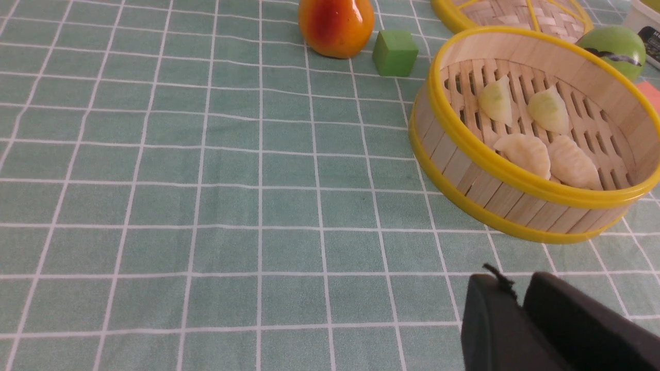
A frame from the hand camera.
Assess if the dumplings @ (523, 152) is at a larger distance from the camera than point (223, 265). Return JSON.
Answer:
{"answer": true}
Estimate how far point (245, 231) lies from the dumplings @ (523, 152) in the physical scene. (in millimeters) Return JSON.
Answer:
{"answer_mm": 238}
What distance is point (280, 137) from the camera at, in millimeters? Return JSON.
Answer:
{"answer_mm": 426}
Is point (460, 345) less than 100 millimetres out from the lens? Return JSON.
Answer:
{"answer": false}
